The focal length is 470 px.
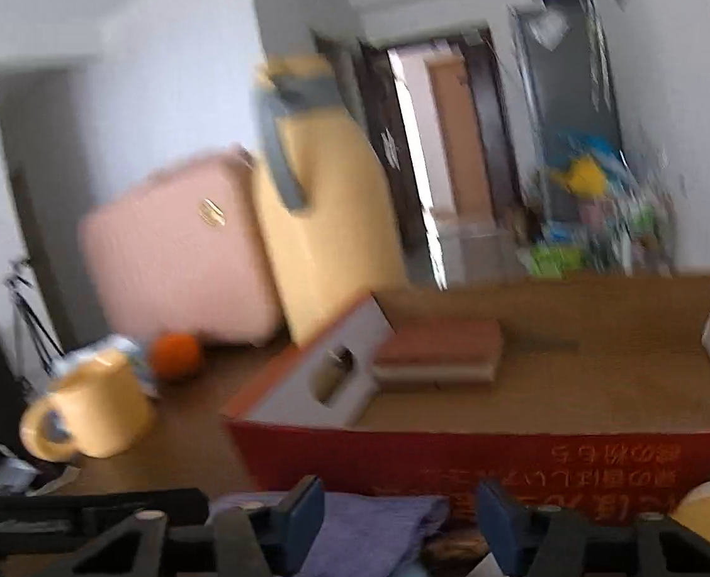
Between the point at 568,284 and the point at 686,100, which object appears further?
the point at 686,100

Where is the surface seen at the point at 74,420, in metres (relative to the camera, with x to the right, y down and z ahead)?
(-0.285, 0.117, 0.396)

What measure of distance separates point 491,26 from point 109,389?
4681 millimetres

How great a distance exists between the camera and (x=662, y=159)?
169.8 centimetres

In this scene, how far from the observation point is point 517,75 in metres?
3.971

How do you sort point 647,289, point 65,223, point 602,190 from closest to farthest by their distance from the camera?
point 647,289 < point 602,190 < point 65,223

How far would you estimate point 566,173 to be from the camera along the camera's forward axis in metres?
2.529

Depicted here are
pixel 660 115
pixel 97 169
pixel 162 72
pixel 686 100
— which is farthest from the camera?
pixel 97 169

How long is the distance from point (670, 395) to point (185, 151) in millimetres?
3213

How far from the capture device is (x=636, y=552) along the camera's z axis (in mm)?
67

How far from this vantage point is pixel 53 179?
352.7cm

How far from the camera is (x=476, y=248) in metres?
4.071

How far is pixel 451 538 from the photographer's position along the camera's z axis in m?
0.207

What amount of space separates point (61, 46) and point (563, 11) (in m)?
3.367

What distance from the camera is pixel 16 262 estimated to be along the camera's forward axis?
213.5 centimetres

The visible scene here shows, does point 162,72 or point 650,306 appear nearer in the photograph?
point 650,306

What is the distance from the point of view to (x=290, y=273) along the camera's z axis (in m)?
0.489

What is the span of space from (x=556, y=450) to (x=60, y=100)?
4423mm

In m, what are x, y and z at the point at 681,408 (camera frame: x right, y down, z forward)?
(0.227, 0.075, 0.261)

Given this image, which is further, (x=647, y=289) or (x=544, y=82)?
(x=544, y=82)

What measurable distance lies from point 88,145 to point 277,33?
176.8 centimetres

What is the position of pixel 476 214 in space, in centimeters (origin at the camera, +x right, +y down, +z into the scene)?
(126.7, -81.4, 483.7)

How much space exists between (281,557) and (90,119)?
4.046 meters
